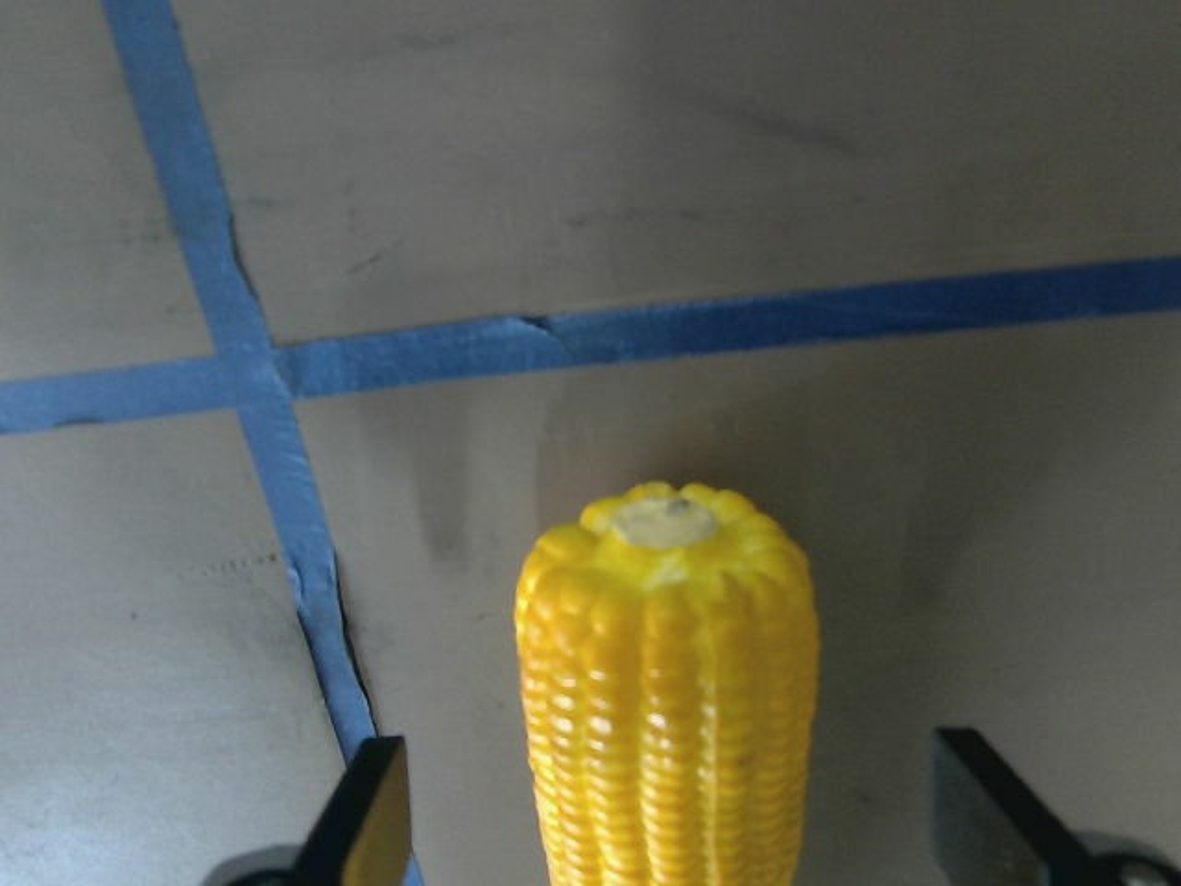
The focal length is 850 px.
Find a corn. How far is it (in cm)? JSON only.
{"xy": [670, 632], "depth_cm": 12.4}
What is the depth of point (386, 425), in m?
0.155
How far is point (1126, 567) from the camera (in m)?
0.173
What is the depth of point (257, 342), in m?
0.147
